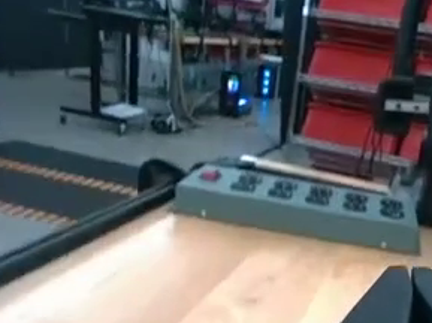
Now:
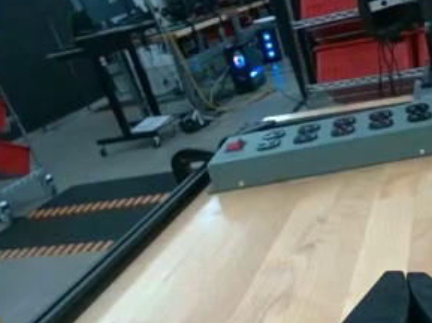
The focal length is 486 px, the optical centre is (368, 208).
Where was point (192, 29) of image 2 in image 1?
[200, 40]
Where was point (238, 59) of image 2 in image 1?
[232, 83]
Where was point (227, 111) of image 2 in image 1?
[203, 127]
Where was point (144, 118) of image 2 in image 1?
[118, 103]
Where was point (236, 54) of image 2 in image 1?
[233, 79]
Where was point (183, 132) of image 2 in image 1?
[152, 130]
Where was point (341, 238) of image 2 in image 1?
[284, 304]
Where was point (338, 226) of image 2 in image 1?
[284, 291]
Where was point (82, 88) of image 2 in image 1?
[69, 52]
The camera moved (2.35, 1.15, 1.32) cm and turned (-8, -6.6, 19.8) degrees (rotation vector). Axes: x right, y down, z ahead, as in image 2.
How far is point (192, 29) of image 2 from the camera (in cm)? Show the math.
Match in image 1: (200, 40)
Lens distortion: small
Corrected for the turn = (200, 40) rotated by (8, 6.6, -19.8) degrees = (194, 29)
Parallax in x = 194 − 192 = 2 px, too small to triangulate
Depth by eye ≈ 451.8 cm
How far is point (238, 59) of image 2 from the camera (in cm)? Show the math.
Match in image 1: (232, 83)
Lens distortion: small
Corrected for the turn = (232, 83) rotated by (8, 6.6, -19.8) degrees = (240, 59)
Parallax in x = 240 − 238 = 2 px, too small to triangulate
Depth by eye ≈ 523.1 cm
